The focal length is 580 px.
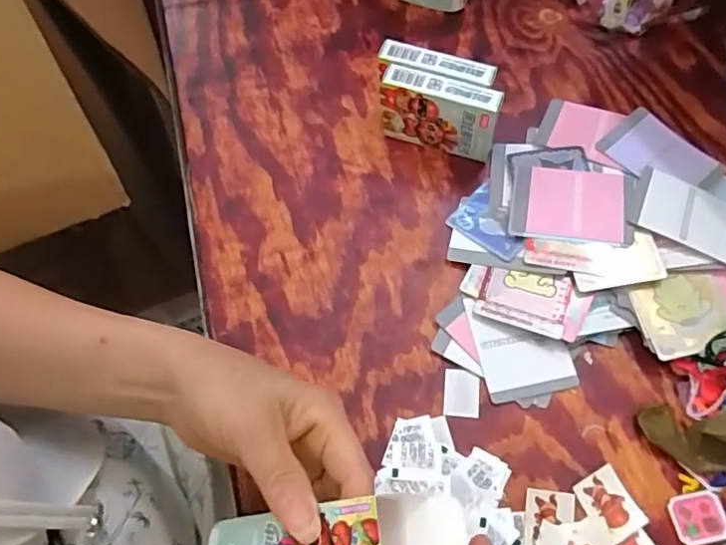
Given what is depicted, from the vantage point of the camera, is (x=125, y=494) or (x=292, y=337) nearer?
(x=125, y=494)

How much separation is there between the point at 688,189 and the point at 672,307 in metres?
0.103

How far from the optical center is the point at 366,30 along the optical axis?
0.547 metres

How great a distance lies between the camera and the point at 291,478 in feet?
0.924

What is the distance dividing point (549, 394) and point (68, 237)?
1.581 feet

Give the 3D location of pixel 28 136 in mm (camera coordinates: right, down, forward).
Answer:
(-230, -94, 408)

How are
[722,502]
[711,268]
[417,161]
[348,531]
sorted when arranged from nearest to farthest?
[348,531]
[722,502]
[711,268]
[417,161]

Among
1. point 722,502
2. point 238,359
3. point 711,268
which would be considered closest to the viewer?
point 238,359

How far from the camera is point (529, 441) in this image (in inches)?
14.95

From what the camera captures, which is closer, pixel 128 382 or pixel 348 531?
pixel 348 531

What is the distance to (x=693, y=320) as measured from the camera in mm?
390

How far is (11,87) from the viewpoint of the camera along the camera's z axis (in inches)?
15.52

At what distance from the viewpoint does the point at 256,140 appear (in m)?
0.499

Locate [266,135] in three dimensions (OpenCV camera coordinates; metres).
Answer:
(-0.083, -0.119, 0.500)

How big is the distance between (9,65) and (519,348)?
391 mm

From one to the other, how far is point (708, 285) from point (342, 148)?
0.302 metres

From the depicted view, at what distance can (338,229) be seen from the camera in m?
0.457

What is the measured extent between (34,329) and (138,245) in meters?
0.293

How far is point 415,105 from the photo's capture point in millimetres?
445

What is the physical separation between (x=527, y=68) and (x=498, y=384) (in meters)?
0.302

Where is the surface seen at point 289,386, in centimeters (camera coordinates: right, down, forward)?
(-3.8, 5.9, 30.6)

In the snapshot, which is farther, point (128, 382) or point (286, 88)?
point (286, 88)

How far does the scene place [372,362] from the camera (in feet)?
1.342
